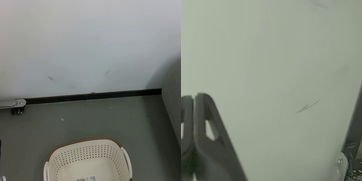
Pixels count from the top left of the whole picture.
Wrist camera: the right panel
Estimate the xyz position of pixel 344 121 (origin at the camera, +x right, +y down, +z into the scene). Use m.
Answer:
(0.178, 0.080, 0.849)

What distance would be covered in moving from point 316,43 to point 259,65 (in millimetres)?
124

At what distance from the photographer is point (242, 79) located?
2.214 feet

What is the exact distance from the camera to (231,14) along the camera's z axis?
22.71 inches

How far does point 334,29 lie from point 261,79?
0.589 ft

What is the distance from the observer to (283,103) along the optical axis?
0.751m

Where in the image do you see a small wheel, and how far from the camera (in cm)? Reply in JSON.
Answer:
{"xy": [361, 169], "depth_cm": 88.0}

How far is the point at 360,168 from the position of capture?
2.885 feet

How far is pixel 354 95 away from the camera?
0.807 meters

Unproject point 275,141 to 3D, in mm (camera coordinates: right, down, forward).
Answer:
(9, 134, 822)

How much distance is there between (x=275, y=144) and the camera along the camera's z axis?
2.711 ft

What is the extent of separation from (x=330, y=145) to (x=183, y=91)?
1.470 feet

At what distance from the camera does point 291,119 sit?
2.594 ft

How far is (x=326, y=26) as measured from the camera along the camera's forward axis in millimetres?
665
